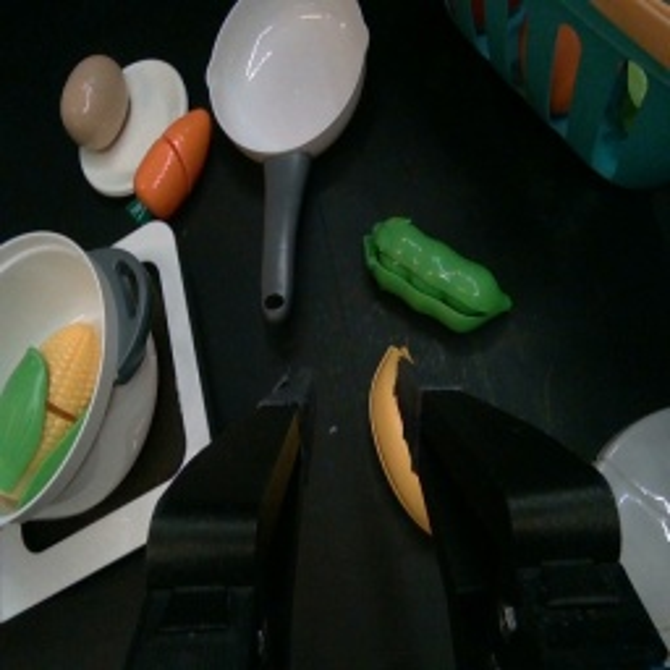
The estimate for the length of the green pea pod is 8.8 cm.
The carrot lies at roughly 29.9 cm from the camera.
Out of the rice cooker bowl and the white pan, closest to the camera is the rice cooker bowl.
